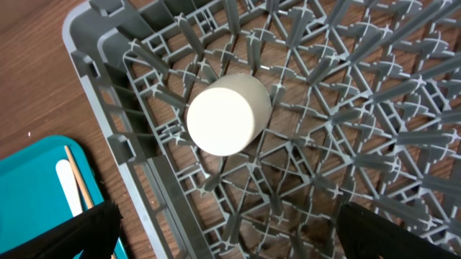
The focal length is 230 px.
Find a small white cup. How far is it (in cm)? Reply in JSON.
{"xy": [227, 114], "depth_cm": 18.6}
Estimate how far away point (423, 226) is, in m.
0.192
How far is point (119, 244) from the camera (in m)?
0.298
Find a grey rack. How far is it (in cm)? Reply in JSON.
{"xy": [374, 108], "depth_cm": 27.3}
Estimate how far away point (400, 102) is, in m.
0.273
